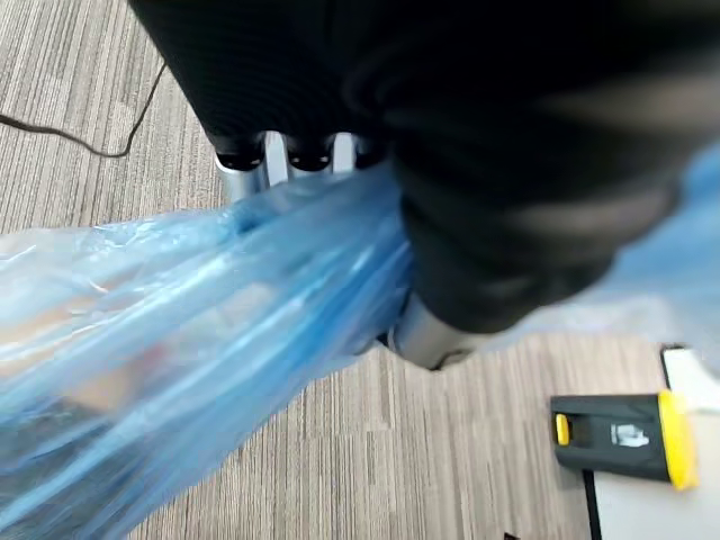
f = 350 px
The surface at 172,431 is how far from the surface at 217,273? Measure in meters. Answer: The distance is about 0.039 meters.
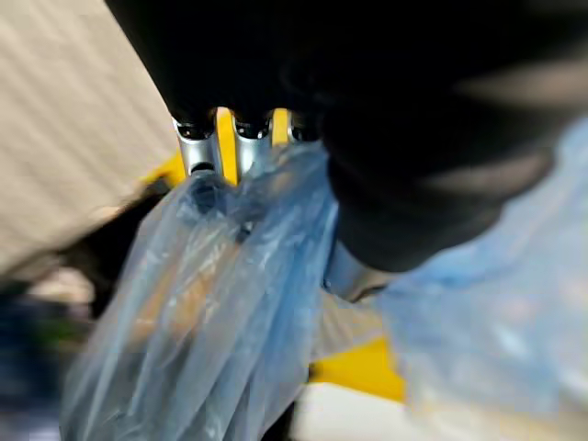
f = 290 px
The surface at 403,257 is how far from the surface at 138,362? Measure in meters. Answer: The distance is about 0.091 meters.
